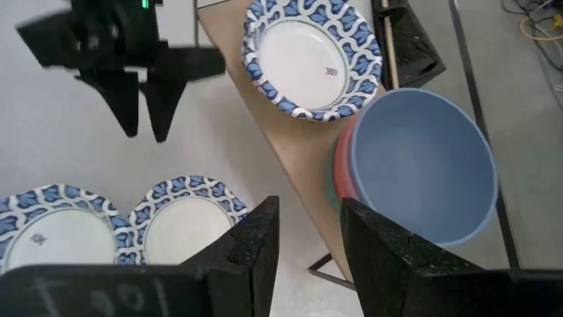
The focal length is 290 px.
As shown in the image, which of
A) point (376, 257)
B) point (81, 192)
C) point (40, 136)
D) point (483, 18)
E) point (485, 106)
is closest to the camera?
point (376, 257)

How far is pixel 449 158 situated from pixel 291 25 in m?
0.26

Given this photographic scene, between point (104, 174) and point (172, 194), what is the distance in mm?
116

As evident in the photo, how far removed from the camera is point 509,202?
1.74 m

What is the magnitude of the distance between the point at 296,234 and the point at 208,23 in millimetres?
352

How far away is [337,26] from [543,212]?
7.101ft

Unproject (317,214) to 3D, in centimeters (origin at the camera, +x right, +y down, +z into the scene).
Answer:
(3.8, 6.7, 35.4)

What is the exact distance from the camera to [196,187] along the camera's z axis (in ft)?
1.39

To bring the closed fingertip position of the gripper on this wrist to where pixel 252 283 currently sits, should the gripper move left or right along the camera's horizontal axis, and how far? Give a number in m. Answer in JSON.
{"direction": "left", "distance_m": 0.018}

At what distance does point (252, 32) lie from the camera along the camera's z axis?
1.043 feet

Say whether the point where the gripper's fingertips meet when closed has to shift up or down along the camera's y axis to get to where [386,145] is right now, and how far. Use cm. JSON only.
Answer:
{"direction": "up", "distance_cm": 3.4}

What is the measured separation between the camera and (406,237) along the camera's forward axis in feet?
0.23

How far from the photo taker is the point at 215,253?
2.51 inches

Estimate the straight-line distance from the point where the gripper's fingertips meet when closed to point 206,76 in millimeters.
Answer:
200

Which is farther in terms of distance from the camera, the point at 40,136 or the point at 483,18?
the point at 483,18

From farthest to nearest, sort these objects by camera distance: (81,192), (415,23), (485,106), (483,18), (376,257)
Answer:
(483,18), (485,106), (415,23), (81,192), (376,257)

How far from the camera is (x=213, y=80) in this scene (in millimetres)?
515

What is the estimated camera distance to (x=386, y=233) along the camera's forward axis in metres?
0.07

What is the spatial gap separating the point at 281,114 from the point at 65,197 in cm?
30.7

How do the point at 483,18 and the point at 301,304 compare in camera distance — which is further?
the point at 483,18

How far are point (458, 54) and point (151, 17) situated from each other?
7.393 feet

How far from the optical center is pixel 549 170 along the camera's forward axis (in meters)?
1.91

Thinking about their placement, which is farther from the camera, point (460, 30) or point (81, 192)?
point (460, 30)

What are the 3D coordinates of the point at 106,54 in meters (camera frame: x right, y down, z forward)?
(-0.154, -0.090, 0.239)

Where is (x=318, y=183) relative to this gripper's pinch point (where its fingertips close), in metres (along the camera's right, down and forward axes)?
(0.031, 0.011, 0.255)

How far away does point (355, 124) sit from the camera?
25.1 centimetres

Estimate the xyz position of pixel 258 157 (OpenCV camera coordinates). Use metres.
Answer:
(-0.050, -0.005, 0.506)
